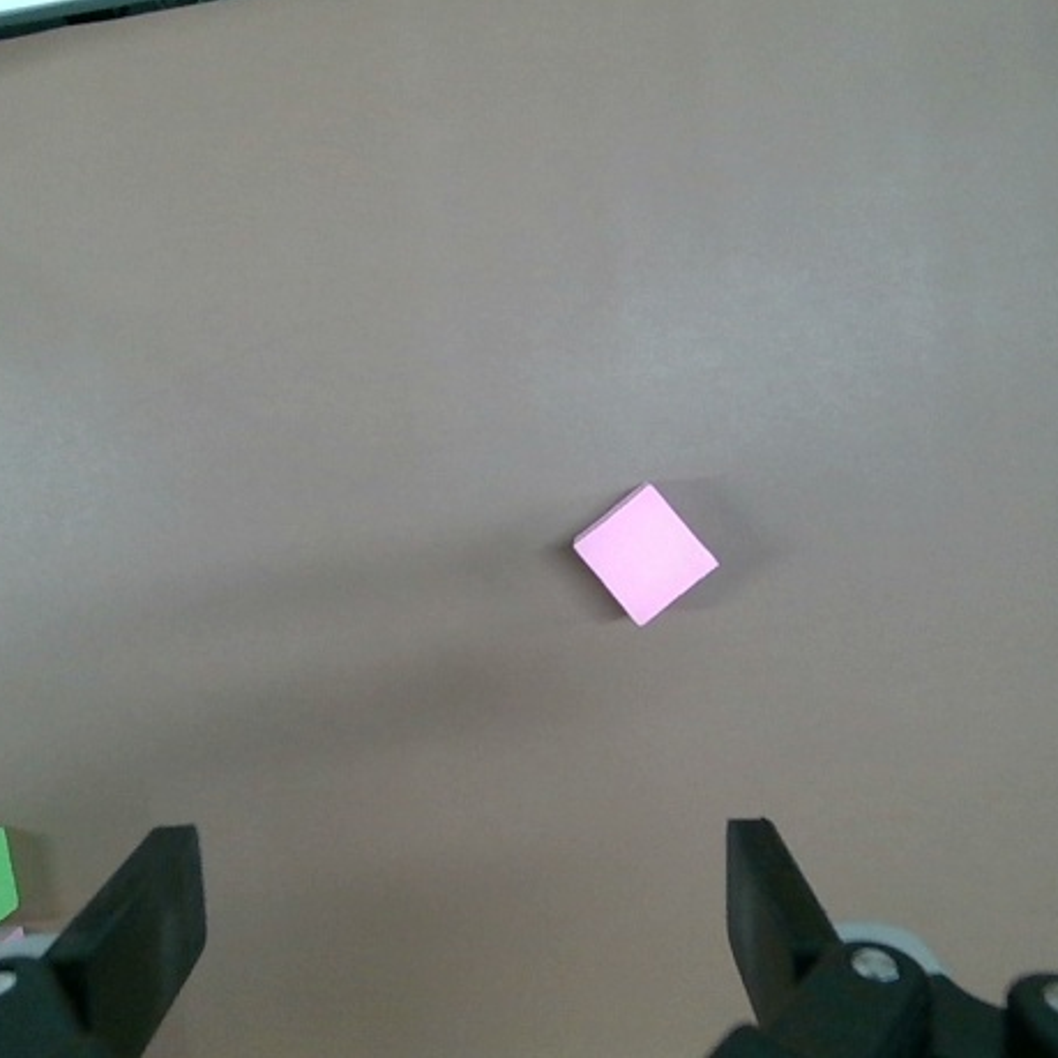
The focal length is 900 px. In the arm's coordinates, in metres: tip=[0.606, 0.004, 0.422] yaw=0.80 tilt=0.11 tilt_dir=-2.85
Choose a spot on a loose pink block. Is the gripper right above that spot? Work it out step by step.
Loose pink block: pixel (644, 554)
Going straight down, the gripper lands at: (568, 558)
Error right in the image: about 0.048 m
Error up in the image: about 0.010 m
Image right, in the arm's axes = (cos(yaw), sin(yaw)) = (cos(0.80), sin(0.80)) = (0.697, 0.717)
Image up, in the arm's axes = (-sin(yaw), cos(yaw)) = (-0.717, 0.697)
Move = error right * image right + error up * image up = 0.048 * (0.697, 0.717) + 0.010 * (-0.717, 0.697) = (0.026, 0.041) m
New position = tip + move = (0.606, 0.004) + (0.026, 0.041) = (0.632, 0.045) m
Length of the move = sqrt(0.026^2 + 0.041^2) = 0.049 m
Lined up (within 0.02 m)? 0.049 >= 0.02, so no
